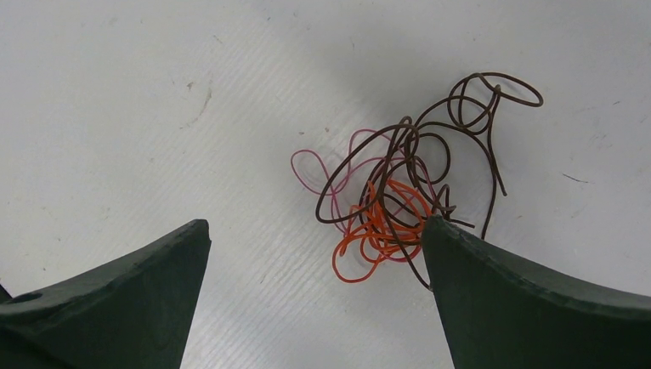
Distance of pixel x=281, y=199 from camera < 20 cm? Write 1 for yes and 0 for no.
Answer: 0
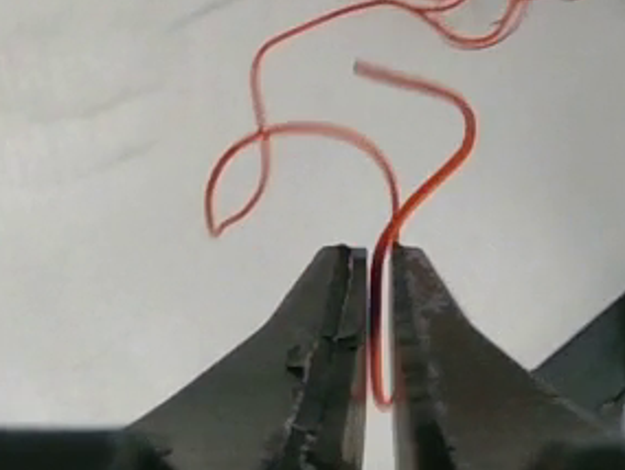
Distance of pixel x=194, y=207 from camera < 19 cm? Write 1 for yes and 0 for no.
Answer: 0
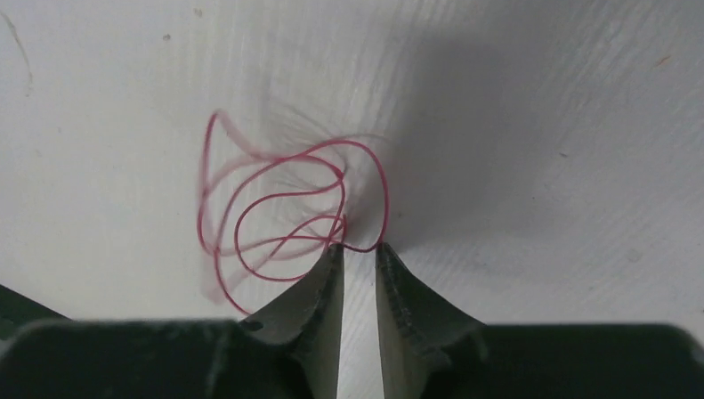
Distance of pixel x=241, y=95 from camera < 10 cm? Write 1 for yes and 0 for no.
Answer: 0
